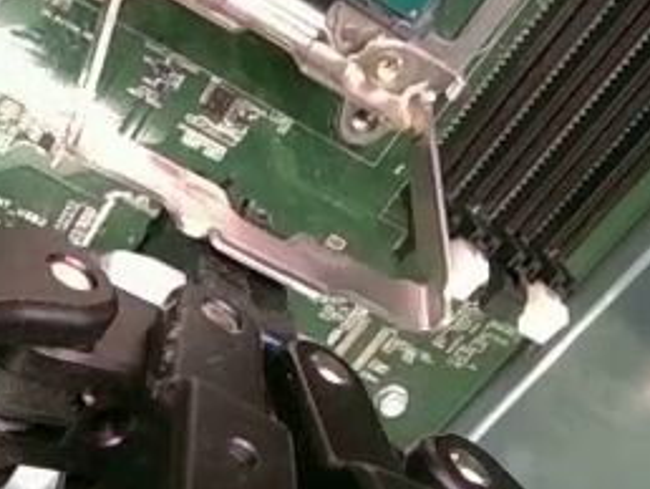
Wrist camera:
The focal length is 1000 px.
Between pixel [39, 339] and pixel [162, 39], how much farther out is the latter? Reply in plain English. Seen from the camera, pixel [162, 39] lies further off than pixel [39, 339] by about 80 millimeters.
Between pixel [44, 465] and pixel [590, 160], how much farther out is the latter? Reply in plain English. Seen from the camera, pixel [590, 160] lies further off than pixel [44, 465] by about 102 millimeters.
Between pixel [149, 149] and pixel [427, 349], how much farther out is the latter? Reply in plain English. Seen from the camera, pixel [427, 349] lies further off than pixel [149, 149] by about 41 millimeters.
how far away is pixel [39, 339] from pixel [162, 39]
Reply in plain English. The real-world distance between pixel [162, 39] and pixel [39, 339] is approximately 93 millimeters.
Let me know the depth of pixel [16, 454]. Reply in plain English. From the lens, pixel [16, 454] is about 104 millimeters away.
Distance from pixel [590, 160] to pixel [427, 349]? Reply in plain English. The actual distance between pixel [427, 349] and pixel [590, 160] is close to 53 millimeters.
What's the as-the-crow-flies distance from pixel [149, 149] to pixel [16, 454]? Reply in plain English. As the crow flies, pixel [149, 149] to pixel [16, 454] is 93 millimeters.
